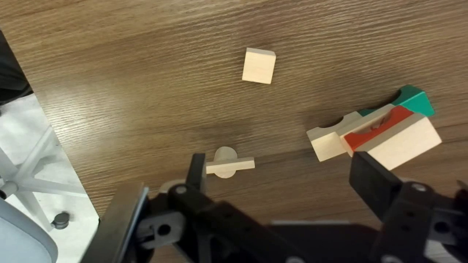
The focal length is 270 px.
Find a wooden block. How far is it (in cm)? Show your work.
Pixel: (260, 58)
Edge pixels: (256, 82), (261, 49)
Size in pixels = √((261 - 256)² + (82 - 49)²) = 33 px
Actual size ≈ 3.4 cm
Distance from the camera = focal length · actual size / size in pixels = 270 · 3.4 / 33 = 27.8 cm
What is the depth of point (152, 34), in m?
0.30
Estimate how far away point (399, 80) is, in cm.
29.7
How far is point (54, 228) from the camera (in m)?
1.38
